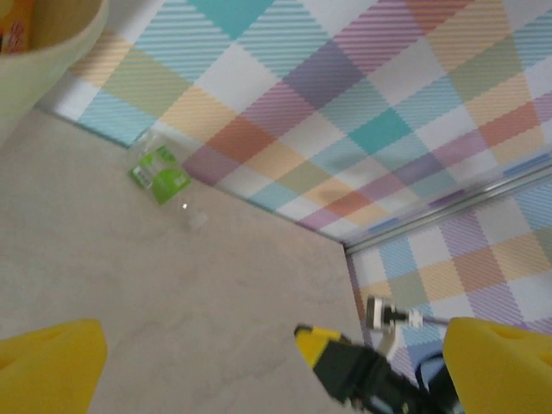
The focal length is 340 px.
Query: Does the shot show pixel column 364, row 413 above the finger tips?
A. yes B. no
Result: B.
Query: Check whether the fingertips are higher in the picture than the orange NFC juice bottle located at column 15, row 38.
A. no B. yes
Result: A.
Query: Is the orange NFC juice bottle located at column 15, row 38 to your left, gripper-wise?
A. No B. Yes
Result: B.
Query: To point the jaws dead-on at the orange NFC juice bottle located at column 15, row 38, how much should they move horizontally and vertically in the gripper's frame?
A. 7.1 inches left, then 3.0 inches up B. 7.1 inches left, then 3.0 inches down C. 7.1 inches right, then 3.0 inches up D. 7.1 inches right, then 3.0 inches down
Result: A.
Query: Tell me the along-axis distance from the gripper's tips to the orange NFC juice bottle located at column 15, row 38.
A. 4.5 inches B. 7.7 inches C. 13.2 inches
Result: B.
